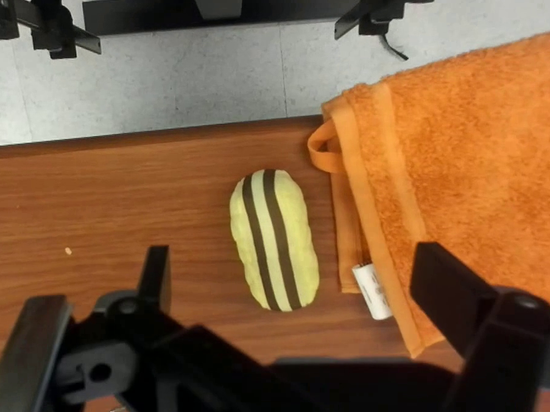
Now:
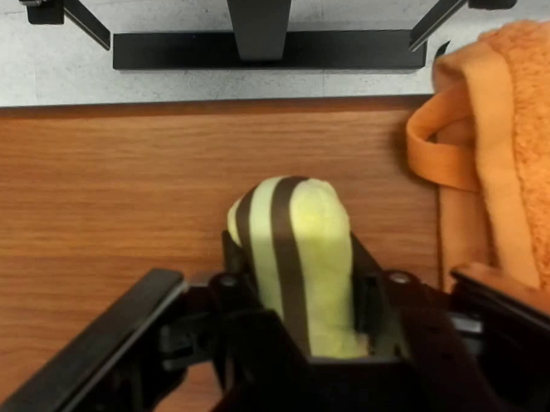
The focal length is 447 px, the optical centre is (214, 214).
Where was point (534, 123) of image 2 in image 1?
[370, 140]
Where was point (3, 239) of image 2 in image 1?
[75, 224]
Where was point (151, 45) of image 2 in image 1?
[118, 10]
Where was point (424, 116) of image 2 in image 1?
[316, 136]
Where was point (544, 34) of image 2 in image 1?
[372, 93]
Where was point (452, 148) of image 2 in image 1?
[332, 154]
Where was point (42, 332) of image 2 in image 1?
[107, 277]
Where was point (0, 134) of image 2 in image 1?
[66, 160]
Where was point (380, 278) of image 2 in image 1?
on the gripper
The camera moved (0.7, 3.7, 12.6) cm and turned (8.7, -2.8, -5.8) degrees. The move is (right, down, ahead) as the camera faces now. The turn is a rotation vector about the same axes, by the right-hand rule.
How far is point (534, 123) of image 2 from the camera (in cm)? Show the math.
Same point in image 1: (370, 140)
Lens distortion: small
Without the rotation = (370, 140) rotated by (-8.7, 2.8, 5.8) degrees = (396, 225)
Shift in x = 396 - 534 = -138 px
Pixels from centre = 396 - 214 = 182 px
Depth = (focal length * move right - pixels from centre * move ahead) / shift = (447 * 0.7 - 182 * 12.6) / (-138) = (312.9 - 2293.2) / (-138) = -1980.3 / (-138) = 14.3 cm
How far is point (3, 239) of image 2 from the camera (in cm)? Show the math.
Same point in image 1: (75, 224)
Lens distortion: small
Without the rotation = (75, 224) rotated by (-8.7, 2.8, 5.8) degrees = (93, 279)
Shift in x = 93 - 3 = 90 px
Pixels from centre = 93 - 214 = -121 px
Depth = (focal length * move right - pixels from centre * move ahead) / shift = (447 * 0.7 - (-121) * 12.6) / 90 = (312.9 - (-1524.6)) / 90 = 1837.5 / 90 = 20.4 cm
